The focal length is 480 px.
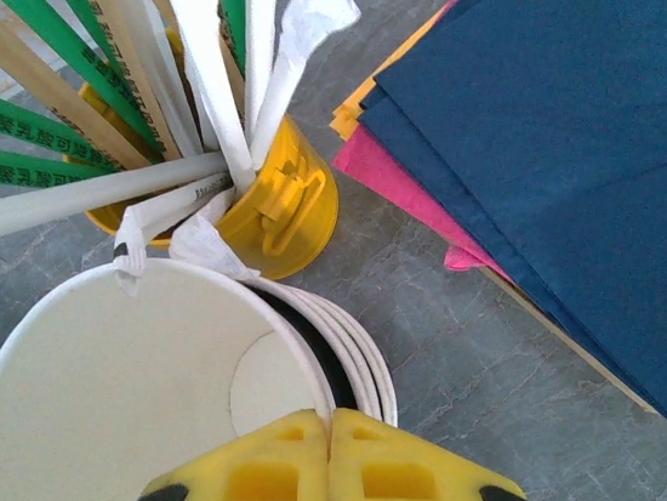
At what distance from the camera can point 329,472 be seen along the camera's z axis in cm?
6.7

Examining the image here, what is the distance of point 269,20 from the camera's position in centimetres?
13.6

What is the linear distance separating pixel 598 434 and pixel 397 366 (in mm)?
106

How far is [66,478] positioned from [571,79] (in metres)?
0.24

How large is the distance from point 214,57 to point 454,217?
0.405 feet

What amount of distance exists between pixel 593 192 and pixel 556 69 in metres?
0.06

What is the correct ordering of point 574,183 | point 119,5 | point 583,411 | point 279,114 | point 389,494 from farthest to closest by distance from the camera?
point 583,411, point 574,183, point 119,5, point 279,114, point 389,494

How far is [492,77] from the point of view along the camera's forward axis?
21.2 centimetres

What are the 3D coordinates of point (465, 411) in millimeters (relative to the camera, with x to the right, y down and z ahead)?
(70, 86, 252)

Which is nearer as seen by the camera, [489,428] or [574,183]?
[574,183]

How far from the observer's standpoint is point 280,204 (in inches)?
7.49

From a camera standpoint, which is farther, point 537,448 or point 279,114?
point 537,448

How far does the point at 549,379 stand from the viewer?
246 millimetres

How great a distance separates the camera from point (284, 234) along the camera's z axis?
21.9cm

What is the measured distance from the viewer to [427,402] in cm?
25.7

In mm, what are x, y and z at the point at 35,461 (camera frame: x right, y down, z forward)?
(-74, 53, 116)

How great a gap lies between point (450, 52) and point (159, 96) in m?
0.13

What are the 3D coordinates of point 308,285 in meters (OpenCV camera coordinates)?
(-0.015, 0.021, 0.283)

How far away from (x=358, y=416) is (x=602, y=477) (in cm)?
21.2

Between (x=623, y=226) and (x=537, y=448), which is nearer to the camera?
(x=623, y=226)

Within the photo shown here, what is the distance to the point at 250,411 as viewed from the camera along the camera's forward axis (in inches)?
6.87

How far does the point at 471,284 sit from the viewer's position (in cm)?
26.3

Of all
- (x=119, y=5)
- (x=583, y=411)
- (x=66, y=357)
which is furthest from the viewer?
(x=583, y=411)
